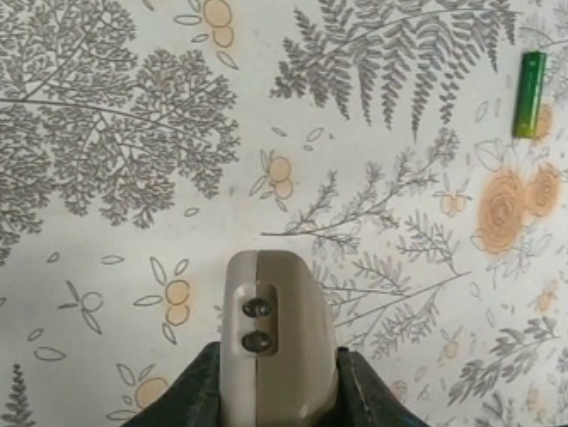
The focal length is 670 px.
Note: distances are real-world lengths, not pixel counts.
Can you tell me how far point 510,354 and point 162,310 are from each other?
0.762 ft

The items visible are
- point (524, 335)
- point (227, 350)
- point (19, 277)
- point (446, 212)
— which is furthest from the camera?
point (524, 335)

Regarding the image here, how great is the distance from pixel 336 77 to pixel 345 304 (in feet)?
0.31

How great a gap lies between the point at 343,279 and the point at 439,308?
2.79 inches

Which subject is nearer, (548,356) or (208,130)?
(208,130)

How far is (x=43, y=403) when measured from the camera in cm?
20.6

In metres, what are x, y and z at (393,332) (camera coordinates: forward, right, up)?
(0.310, 0.051, -0.056)

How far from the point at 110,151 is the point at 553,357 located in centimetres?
31.8

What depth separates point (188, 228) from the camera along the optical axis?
23.4 cm

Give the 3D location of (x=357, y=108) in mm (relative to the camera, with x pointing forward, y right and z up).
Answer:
(279, 30, 42)

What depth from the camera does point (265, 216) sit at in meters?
0.25

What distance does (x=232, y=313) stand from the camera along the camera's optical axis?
12.2cm

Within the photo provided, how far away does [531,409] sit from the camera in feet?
1.32

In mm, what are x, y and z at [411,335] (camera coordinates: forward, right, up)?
(319, 62, -59)

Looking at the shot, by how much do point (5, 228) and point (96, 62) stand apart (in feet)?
0.18

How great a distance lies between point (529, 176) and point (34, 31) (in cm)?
26.9

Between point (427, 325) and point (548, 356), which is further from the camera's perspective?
point (548, 356)

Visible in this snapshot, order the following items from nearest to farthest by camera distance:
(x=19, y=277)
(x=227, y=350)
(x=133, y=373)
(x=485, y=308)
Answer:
(x=227, y=350) < (x=19, y=277) < (x=133, y=373) < (x=485, y=308)

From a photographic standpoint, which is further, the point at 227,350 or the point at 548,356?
the point at 548,356

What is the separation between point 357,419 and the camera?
0.10 m

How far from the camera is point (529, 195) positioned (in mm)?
370

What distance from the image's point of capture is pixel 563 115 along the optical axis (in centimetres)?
38.1

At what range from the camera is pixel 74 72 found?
0.20 metres
